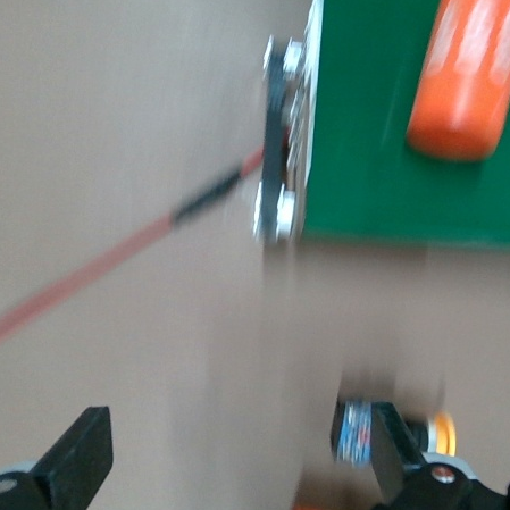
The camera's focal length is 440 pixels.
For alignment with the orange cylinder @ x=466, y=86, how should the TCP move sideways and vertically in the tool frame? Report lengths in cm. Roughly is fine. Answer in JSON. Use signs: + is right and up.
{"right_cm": 11, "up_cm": 14}
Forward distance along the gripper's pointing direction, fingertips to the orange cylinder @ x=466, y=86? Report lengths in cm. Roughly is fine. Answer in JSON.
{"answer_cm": 7}
